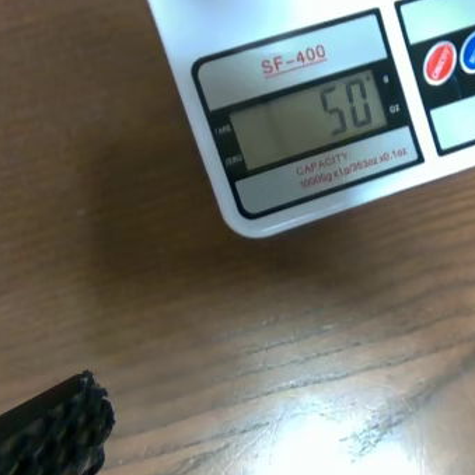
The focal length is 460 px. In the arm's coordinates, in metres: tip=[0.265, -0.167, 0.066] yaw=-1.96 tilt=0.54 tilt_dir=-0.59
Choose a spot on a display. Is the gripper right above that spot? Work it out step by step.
Display: at (331, 112)
Spot straight below the gripper: (279, 352)
Offset right in the image ≈ 0.016 m
Offset up in the image ≈ 0.083 m
Image right, in the arm's axes = (cos(yaw), sin(yaw)) = (cos(-1.96), sin(-1.96)) = (-0.379, -0.925)
Image up, in the arm's axes = (-sin(yaw), cos(yaw)) = (0.925, -0.379)
Move = offset right × image right + offset up × image up = 0.016 × (-0.379, -0.925) + 0.083 × (0.925, -0.379) = (0.071, -0.046) m
New position = tip + move = (0.265, -0.167) + (0.071, -0.046) = (0.336, -0.213) m
Length of the move = √(0.071² + (-0.046)²) = 0.085 m
Lined up (within 0.02 m)? 0.085 ≥ 0.02, so no
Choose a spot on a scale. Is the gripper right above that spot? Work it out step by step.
Scale: at (355, 94)
Spot straight below the gripper: (279, 352)
Offset right in the image ≈ 0.024 m
Offset up in the image ≈ 0.090 m
Image right, in the arm's axes = (cos(yaw), sin(yaw)) = (cos(-1.96), sin(-1.96)) = (-0.379, -0.925)
Image up, in the arm's axes = (-sin(yaw), cos(yaw)) = (0.925, -0.379)
Move = offset right × image right + offset up × image up = 0.024 × (-0.379, -0.925) + 0.090 × (0.925, -0.379) = (0.074, -0.056) m
New position = tip + move = (0.265, -0.167) + (0.074, -0.056) = (0.339, -0.223) m
Length of the move = √(0.074² + (-0.056)²) = 0.093 m
Lined up (within 0.02 m)? 0.093 ≥ 0.02, so no
